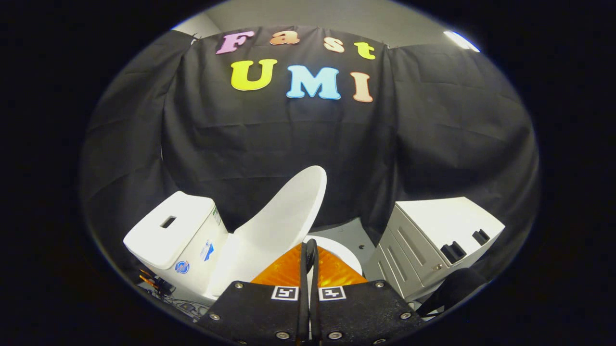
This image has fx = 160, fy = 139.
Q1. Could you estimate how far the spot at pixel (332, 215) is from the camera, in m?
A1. 1.339 metres

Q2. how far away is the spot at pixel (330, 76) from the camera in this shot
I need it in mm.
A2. 909 millimetres

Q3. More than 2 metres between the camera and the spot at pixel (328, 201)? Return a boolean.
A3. false

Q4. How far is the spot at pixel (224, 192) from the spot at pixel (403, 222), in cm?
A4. 112.0 centimetres

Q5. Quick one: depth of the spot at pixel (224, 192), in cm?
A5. 103.3 centimetres

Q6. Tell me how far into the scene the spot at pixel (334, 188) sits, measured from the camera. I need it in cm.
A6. 122.4 centimetres

